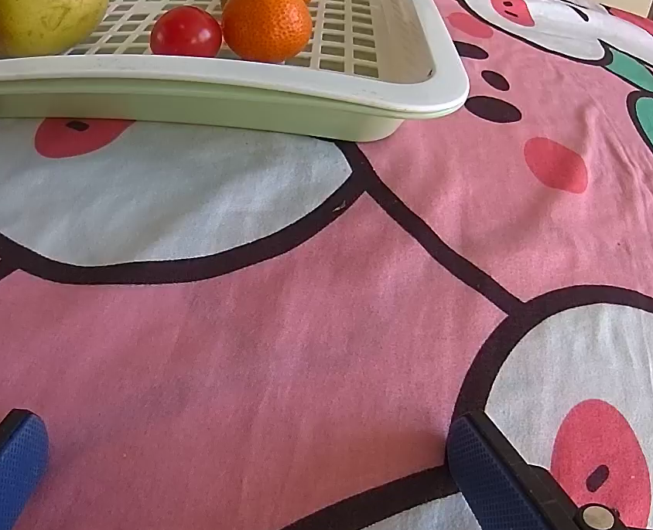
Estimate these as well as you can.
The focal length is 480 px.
<question>How far away from the viewer does the spot at pixel x=226, y=181 sit? A rough figure will do. Answer in a sentence.</question>
<answer>I'd estimate 0.16 meters.</answer>
<question>Out of the spot at pixel x=374, y=419 and the spot at pixel x=521, y=94, which is closer in? Answer in a sentence.</question>
<answer>Pretty sure it's the spot at pixel x=374, y=419.</answer>
<question>For this image, determine the depth of the spot at pixel x=349, y=90. A rough figure will do. Answer in a sentence.</question>
<answer>It's roughly 0.14 meters from the lens.</answer>
<question>Which has the lower depth value, the spot at pixel x=565, y=422 or the spot at pixel x=186, y=54? Answer in a sentence.</question>
<answer>The nearer one is the spot at pixel x=565, y=422.</answer>
